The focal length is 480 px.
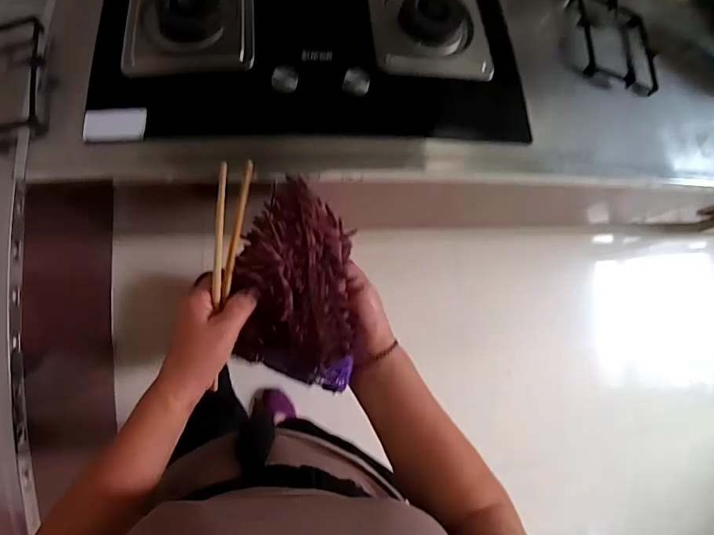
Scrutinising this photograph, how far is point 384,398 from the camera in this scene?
18.07 inches

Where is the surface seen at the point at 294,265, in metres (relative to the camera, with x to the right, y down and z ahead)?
(-0.057, -0.002, 0.436)

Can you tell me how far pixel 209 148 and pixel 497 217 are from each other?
1162 mm

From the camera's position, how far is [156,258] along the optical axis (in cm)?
122.1

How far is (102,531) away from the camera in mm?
291

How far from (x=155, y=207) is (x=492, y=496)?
111.1 cm

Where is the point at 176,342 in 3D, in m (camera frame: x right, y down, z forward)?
(-0.159, 0.069, 0.406)

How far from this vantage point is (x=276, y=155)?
2.258 ft

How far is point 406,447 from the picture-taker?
440mm

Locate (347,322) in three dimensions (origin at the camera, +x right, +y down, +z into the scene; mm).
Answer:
(-8, 51, 449)

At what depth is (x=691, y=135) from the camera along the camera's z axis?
86.6 centimetres

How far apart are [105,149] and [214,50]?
226 mm

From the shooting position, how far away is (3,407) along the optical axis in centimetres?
55.8

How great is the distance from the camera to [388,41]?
723 mm

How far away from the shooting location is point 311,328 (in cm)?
44.4
